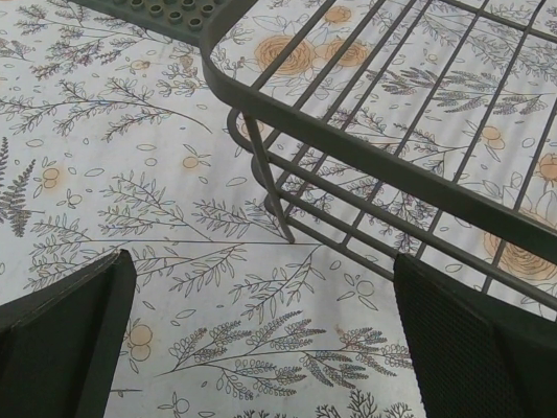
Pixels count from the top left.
the spot at (77, 364) camera range: 10.5 cm
greater camera distance (the spot at (451, 327), the spot at (438, 107)): the spot at (438, 107)
distance the spot at (438, 107) to the spot at (451, 327): 20.2 cm
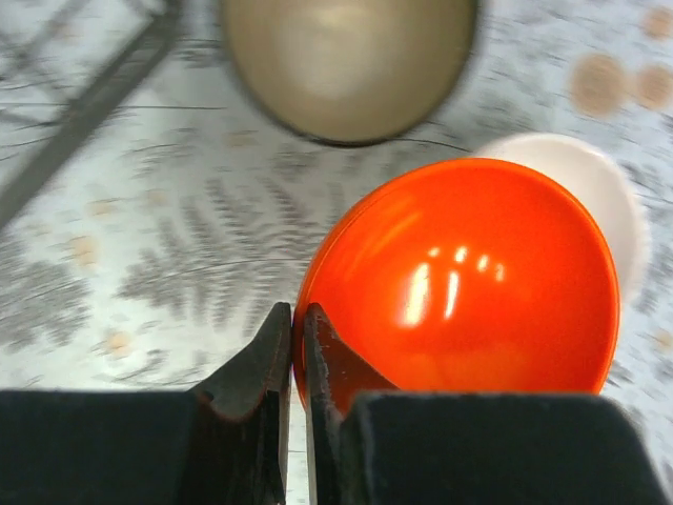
the spot at (511, 457) camera range: 3.2 cm
greater camera distance (the spot at (585, 159), the spot at (135, 343)): the spot at (135, 343)
distance the spot at (53, 175) to the spot at (585, 159): 27.7 cm
